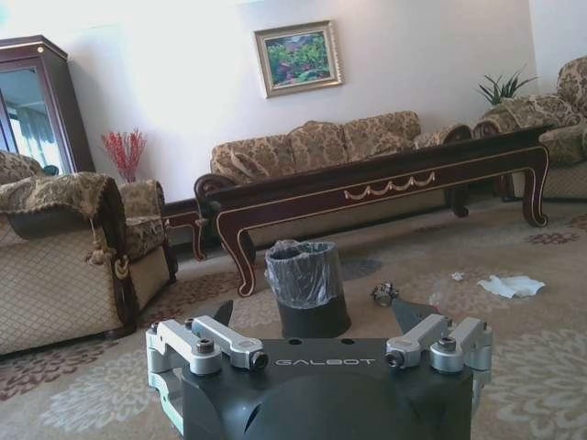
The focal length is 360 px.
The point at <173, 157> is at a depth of 357 cm.
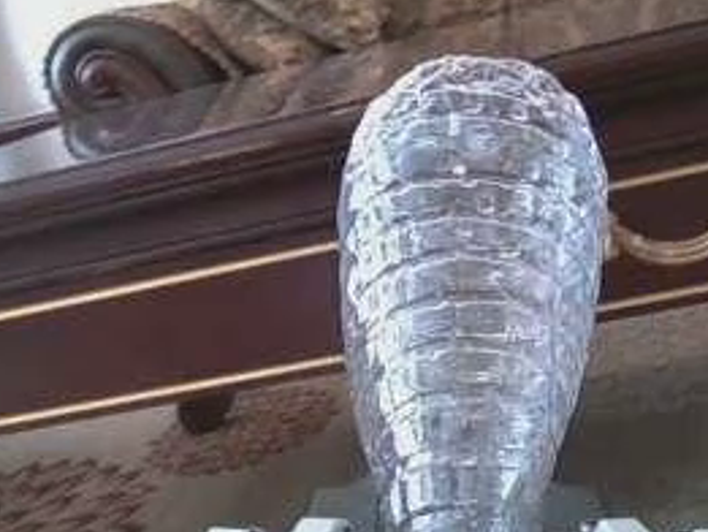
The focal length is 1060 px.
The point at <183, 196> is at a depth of 82 cm.
